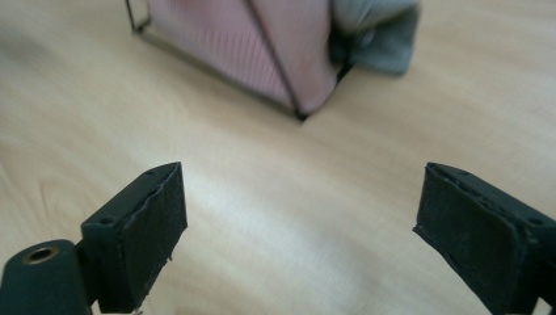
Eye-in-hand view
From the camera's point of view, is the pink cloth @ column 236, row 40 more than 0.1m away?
yes
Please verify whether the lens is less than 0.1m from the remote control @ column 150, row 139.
No remote control in view, so I can't say.
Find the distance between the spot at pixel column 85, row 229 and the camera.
Estimated at 0.06m.
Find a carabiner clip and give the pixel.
I can't answer that: there isn't a carabiner clip in the photo.
